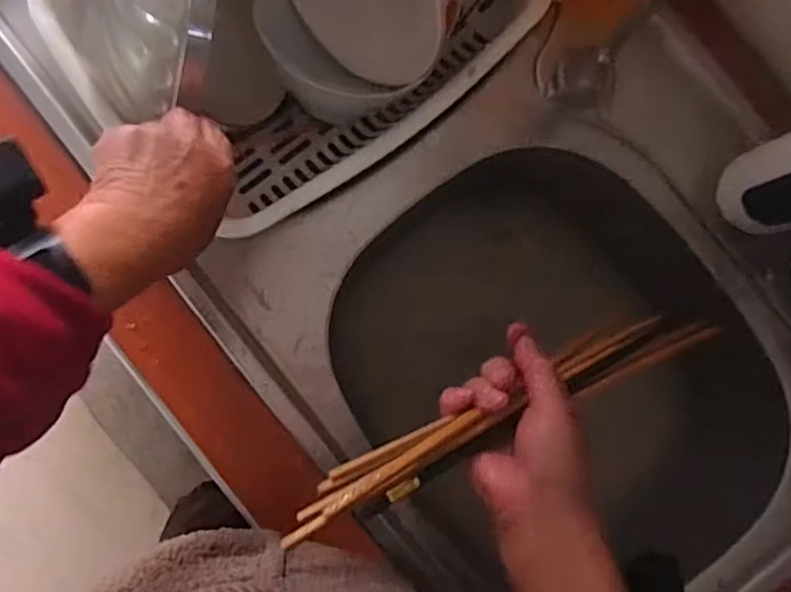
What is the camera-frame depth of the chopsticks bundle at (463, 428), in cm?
41.5
